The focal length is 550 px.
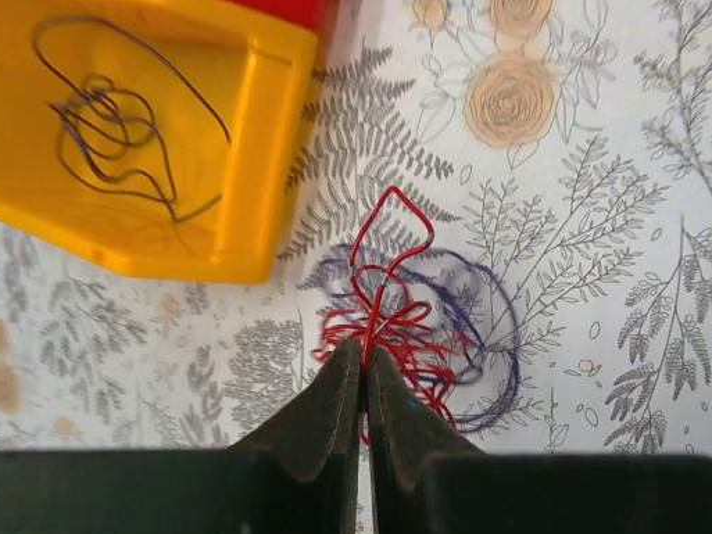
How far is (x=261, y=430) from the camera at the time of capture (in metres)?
0.087

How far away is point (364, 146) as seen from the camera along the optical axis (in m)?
0.269

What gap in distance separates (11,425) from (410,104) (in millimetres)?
381

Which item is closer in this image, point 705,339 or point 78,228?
point 705,339

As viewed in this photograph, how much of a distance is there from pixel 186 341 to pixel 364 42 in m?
0.197

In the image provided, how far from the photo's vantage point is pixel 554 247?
0.236m

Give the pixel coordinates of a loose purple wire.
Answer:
[117, 128]

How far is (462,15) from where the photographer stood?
0.799 ft

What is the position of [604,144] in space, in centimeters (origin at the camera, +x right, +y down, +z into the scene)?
(10.3, -5.1, 22.4)

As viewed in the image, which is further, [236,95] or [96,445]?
[96,445]

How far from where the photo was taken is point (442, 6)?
24.7 cm

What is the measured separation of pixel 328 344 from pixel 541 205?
0.421 ft

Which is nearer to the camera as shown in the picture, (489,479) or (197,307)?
(489,479)

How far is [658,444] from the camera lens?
0.226 m

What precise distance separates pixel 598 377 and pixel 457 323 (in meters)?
0.067

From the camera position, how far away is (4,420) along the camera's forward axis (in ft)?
1.364

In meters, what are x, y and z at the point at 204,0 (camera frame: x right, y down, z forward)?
(-0.060, -0.106, 0.222)

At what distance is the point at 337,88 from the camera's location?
27.2 centimetres

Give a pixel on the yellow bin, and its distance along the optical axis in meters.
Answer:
(20, 176), 0.306 meters
